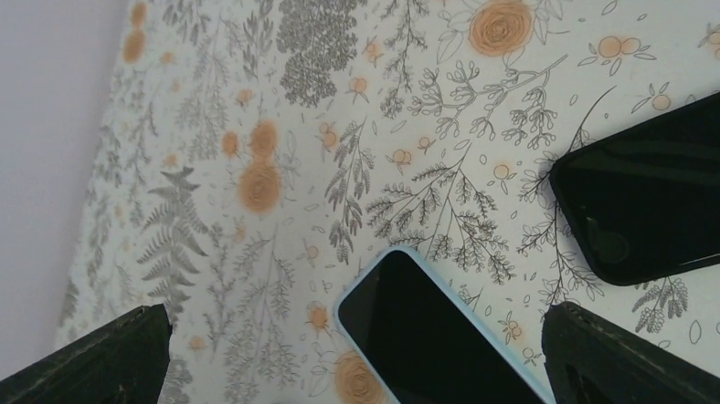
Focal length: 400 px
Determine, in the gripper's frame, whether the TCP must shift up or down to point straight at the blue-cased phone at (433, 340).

It's down.

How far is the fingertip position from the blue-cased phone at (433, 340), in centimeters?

16.8 cm in a straight line.

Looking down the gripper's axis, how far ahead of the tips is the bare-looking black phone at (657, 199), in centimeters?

Estimated 10.9 cm.

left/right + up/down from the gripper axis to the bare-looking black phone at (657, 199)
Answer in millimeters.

It's 156 mm right and 20 mm down.

